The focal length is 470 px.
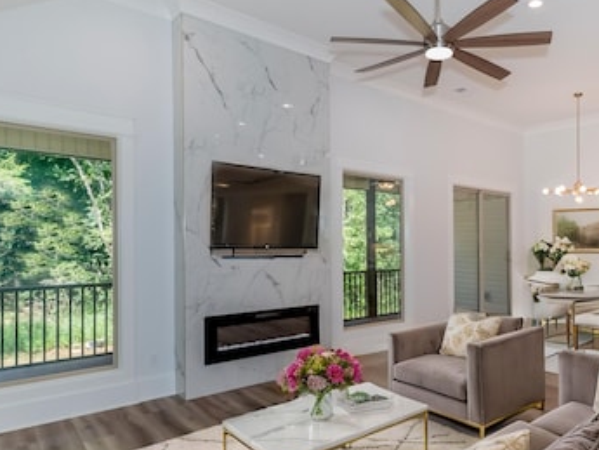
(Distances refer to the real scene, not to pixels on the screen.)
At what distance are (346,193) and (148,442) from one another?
3.46 meters

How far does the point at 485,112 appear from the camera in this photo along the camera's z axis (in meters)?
7.01

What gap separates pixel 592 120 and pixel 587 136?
0.25 m

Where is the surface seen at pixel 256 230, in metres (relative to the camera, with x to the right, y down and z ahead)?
(-0.38, 0.06, 4.78)

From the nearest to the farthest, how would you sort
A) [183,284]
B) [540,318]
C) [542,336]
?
[542,336], [183,284], [540,318]

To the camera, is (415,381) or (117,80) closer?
(415,381)

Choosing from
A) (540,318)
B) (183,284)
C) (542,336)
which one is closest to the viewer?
(542,336)

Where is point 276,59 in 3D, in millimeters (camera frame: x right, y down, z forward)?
(-177, -1666, 5036)

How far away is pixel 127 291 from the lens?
442 centimetres

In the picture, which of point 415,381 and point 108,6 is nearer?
point 415,381

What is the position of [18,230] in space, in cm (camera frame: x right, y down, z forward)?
(-228, 7, 450)

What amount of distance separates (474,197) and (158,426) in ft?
18.2

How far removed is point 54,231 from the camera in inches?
182

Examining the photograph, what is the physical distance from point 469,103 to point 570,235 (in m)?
2.83

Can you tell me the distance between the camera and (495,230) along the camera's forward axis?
753 centimetres

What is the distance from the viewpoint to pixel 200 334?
14.6 ft

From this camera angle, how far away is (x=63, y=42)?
14.1ft

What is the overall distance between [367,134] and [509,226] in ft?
11.2

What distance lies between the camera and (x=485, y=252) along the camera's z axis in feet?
23.9

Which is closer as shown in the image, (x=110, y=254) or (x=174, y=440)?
(x=174, y=440)

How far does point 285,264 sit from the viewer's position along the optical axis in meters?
5.02

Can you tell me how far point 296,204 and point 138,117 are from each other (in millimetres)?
1607

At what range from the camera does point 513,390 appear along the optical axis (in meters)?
3.21
